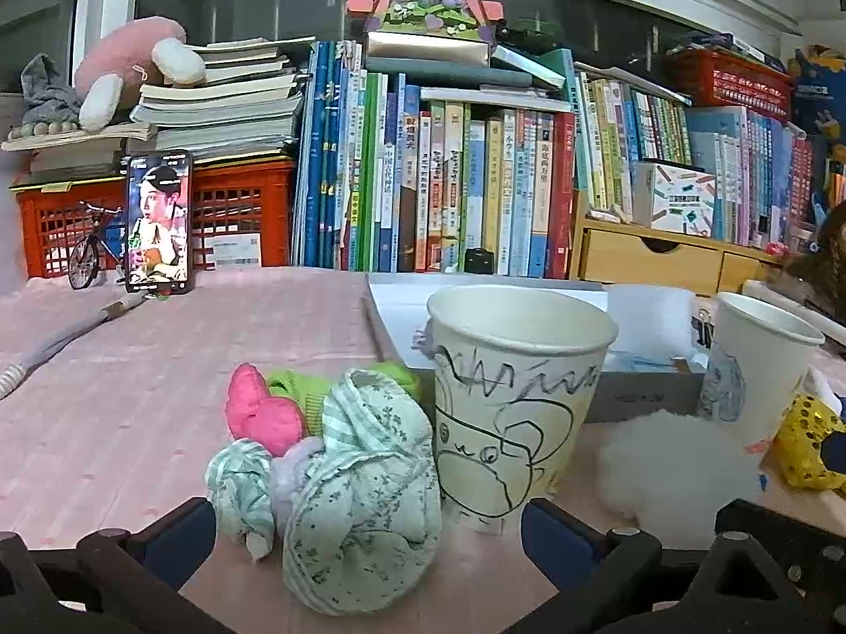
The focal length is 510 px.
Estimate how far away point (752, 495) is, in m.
0.165
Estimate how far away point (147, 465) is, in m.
0.228
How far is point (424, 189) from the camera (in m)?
0.600
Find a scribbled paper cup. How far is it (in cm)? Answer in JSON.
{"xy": [519, 355], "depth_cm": 15.6}
